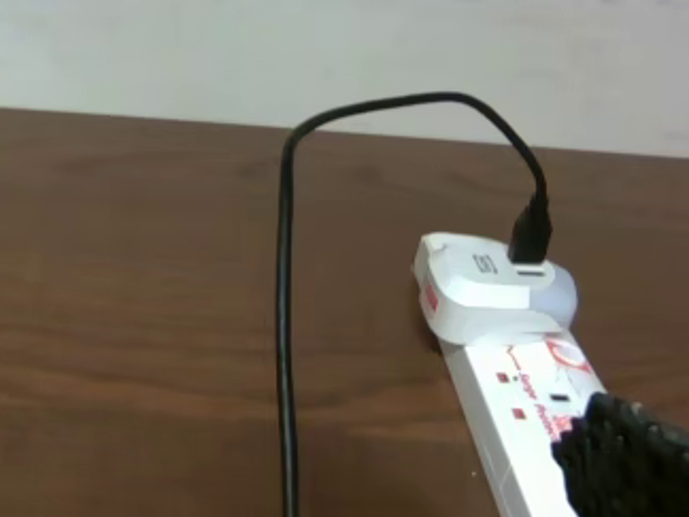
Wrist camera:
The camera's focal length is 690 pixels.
Input: From the camera, how far is pixel <528, 498>? Give it in cm. Digits only.
Output: 28.7
Input: Tell me: pixel <360, 145> or pixel <275, 352>, which is nearer the camera?
Output: pixel <275, 352>
Input: pixel <485, 379> vs pixel <356, 149>, which is further away
Output: pixel <356, 149>
Input: So how far away from us is pixel <269, 394> in this picture? Give it in cm. Digits only.
Output: 33.7
